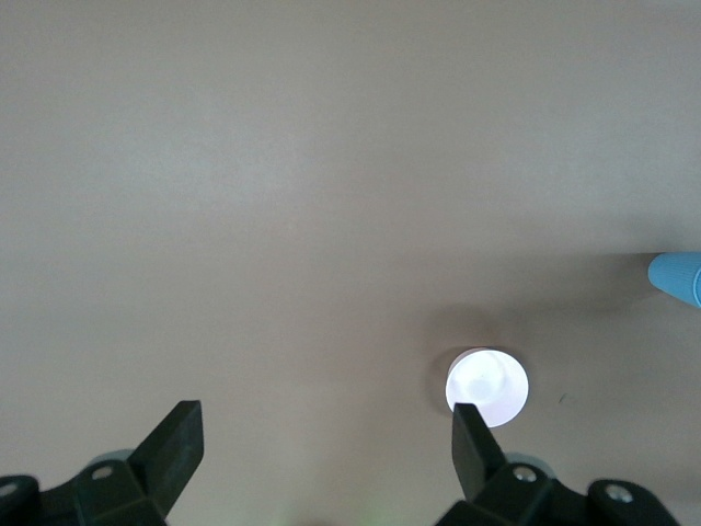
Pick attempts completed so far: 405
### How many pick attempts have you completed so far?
405 pick attempts

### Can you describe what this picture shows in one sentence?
My two black gripper fingers are above a plain pale surface, with a round white cup-like object near the right finger and a blue object partly in view at the right edge.

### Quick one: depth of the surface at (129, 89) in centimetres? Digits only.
60.2

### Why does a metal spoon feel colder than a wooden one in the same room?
Metal conducts heat away from the skin faster than wood does.

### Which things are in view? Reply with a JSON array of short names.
["black gripper fingers", "round white cup-like object", "blue cup-like object", "plain pale surface"]

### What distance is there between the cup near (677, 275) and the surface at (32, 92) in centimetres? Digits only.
93.1

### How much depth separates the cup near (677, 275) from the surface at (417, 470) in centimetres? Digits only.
11.9

